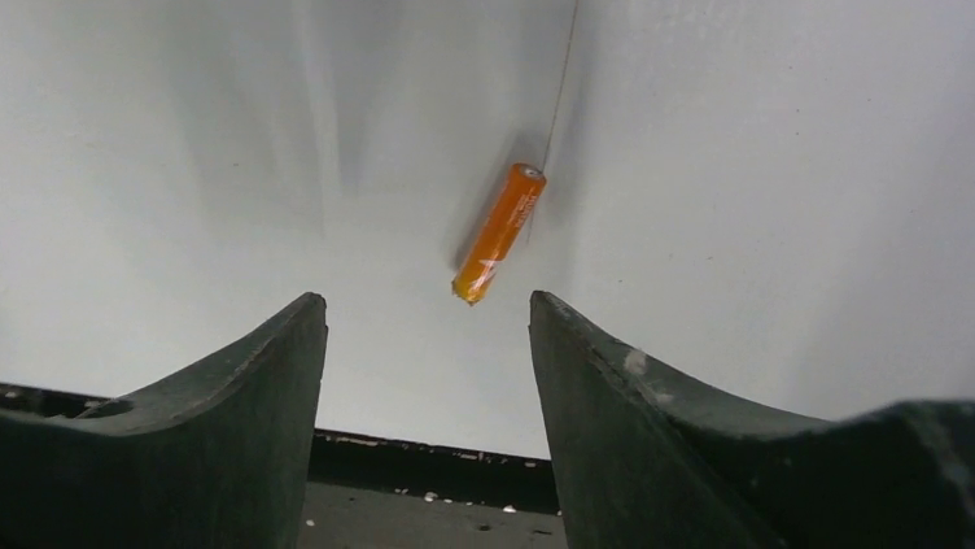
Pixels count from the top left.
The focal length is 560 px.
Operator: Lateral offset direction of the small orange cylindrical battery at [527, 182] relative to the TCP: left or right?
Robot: Right
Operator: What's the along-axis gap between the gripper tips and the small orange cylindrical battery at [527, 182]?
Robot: Around 1.0 in
